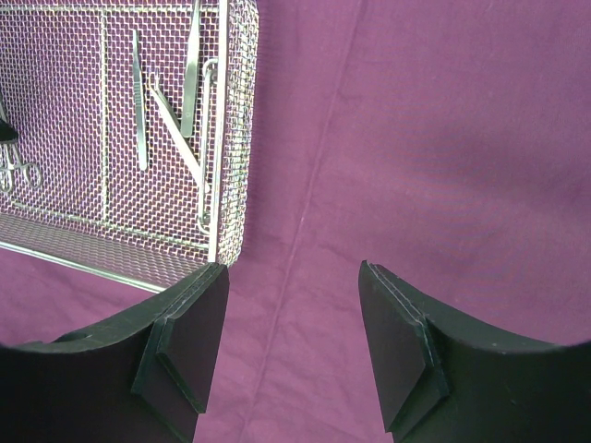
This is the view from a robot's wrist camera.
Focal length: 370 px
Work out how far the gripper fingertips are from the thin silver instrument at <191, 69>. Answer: 239 millimeters
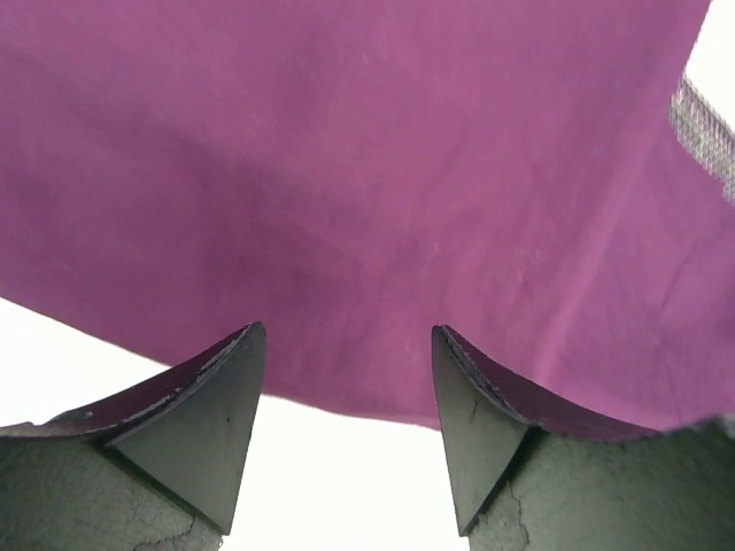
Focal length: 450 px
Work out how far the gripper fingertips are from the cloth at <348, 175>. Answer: 89 millimeters
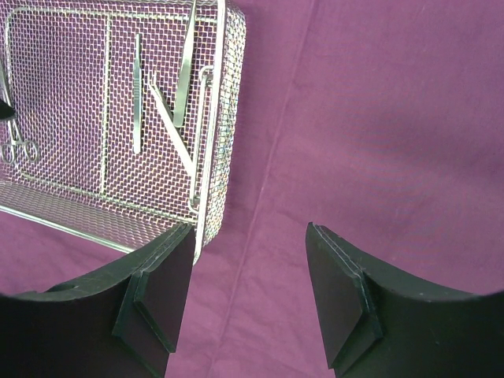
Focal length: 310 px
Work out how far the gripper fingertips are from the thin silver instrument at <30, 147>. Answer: 393 millimeters
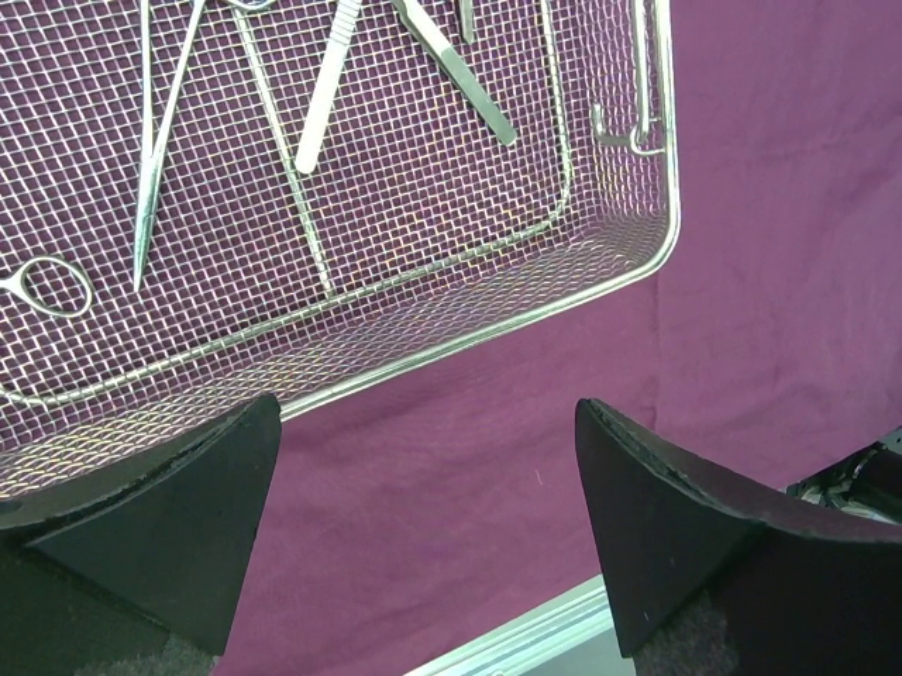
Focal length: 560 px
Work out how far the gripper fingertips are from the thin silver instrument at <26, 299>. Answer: 190 millimeters
